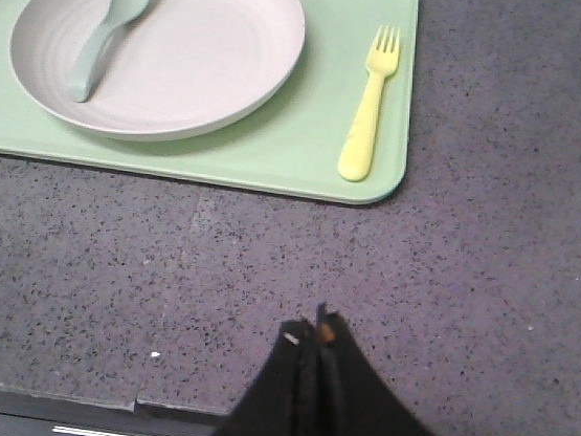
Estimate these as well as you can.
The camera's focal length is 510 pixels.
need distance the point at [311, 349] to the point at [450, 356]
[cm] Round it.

approx. 22 cm

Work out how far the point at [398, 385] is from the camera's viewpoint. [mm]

approx. 286 mm

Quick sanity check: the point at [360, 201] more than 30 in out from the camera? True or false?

false

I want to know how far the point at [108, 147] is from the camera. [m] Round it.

approx. 0.38 m

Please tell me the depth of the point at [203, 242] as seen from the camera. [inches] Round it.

approx. 13 in

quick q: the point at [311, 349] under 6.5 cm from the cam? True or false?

false

